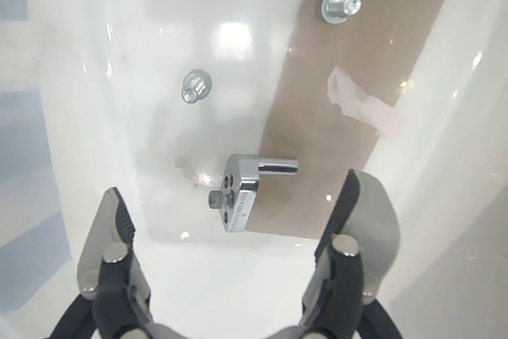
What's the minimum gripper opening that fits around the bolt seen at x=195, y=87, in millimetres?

approximately 13 mm

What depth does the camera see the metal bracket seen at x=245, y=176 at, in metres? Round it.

approximately 0.13 m

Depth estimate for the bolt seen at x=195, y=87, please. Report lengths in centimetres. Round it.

approximately 12 cm

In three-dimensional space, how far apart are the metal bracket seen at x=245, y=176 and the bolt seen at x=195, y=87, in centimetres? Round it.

approximately 5 cm

